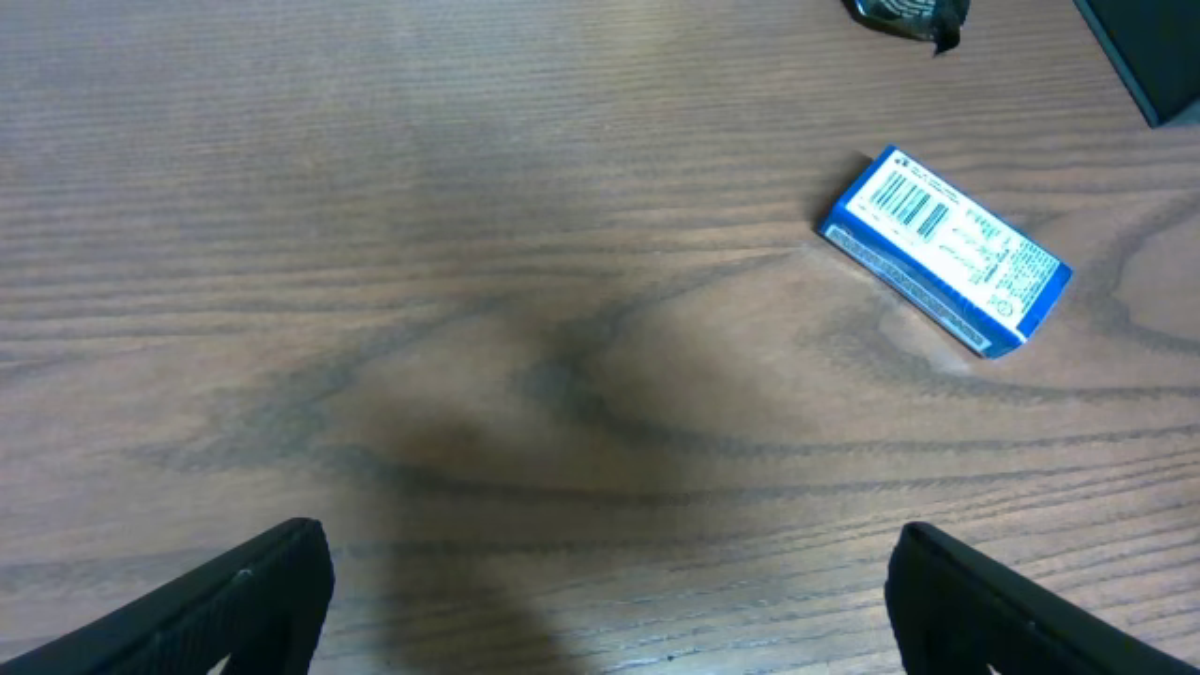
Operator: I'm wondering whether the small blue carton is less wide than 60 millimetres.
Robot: Yes
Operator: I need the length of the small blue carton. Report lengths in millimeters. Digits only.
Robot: 76
